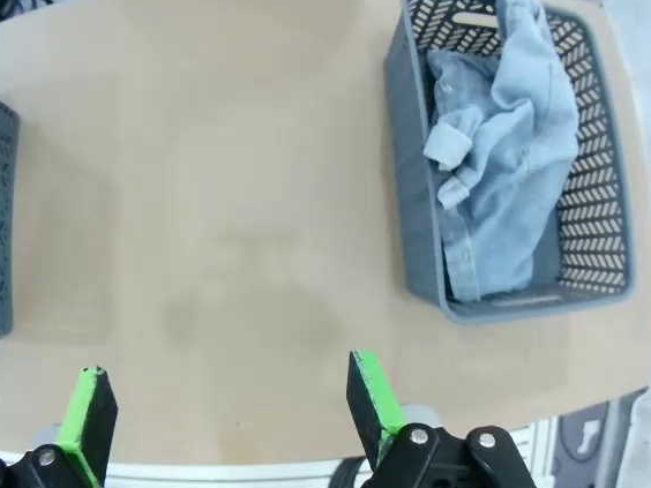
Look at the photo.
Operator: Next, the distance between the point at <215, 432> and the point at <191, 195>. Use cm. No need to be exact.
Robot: About 26 centimetres
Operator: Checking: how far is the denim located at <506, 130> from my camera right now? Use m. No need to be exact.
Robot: About 0.30 metres
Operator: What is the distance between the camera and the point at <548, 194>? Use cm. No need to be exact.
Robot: About 35 centimetres
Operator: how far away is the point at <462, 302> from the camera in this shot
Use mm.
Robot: About 384 millimetres
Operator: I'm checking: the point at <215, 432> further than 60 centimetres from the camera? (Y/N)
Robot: N
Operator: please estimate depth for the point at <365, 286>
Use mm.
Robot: About 439 millimetres
